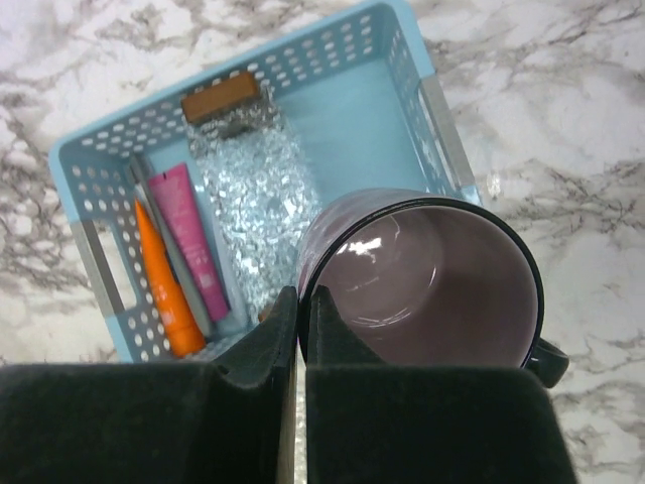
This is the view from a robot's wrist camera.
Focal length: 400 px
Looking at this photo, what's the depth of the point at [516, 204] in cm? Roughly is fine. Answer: 34
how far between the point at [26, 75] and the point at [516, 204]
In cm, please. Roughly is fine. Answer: 49
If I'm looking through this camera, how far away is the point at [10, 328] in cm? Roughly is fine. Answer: 41
